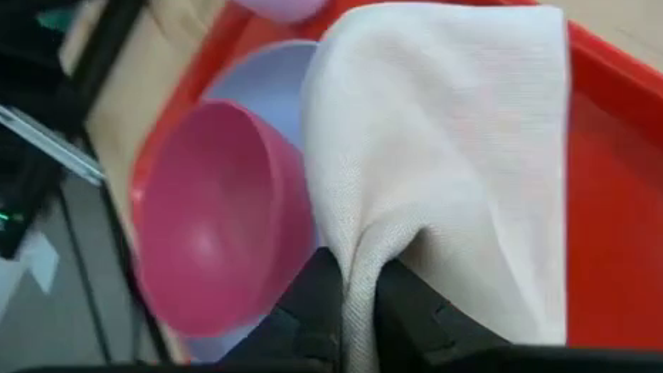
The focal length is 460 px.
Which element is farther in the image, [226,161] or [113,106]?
[113,106]

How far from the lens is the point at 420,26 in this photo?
0.151 meters

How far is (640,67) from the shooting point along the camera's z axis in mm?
217

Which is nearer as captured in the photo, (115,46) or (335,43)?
(335,43)

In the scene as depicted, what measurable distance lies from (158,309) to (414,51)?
243 millimetres

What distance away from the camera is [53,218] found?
9.379ft

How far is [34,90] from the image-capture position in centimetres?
58.1

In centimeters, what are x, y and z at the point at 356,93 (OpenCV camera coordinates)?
(0.7, -2.7, 13.5)

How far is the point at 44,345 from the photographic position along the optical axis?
2.644 meters

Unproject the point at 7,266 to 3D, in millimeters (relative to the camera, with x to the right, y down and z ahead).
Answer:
(-2181, 541, 2946)

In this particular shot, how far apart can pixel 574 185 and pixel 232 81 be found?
25.7 centimetres

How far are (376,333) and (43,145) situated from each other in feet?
2.049

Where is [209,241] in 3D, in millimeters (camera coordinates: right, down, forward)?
(-94, 42, 349)

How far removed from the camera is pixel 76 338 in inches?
94.67

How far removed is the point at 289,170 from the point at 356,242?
0.552 ft

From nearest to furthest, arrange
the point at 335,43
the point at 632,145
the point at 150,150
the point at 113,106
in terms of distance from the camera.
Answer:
the point at 335,43 < the point at 632,145 < the point at 150,150 < the point at 113,106

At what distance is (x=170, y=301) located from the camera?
311mm

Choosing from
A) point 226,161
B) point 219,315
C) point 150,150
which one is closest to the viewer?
point 219,315

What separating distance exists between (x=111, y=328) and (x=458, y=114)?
2.429m

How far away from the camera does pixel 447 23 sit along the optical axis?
6.04 inches

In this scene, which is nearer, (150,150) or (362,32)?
(362,32)

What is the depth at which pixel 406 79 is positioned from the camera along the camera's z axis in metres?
0.146

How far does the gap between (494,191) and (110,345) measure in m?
2.436
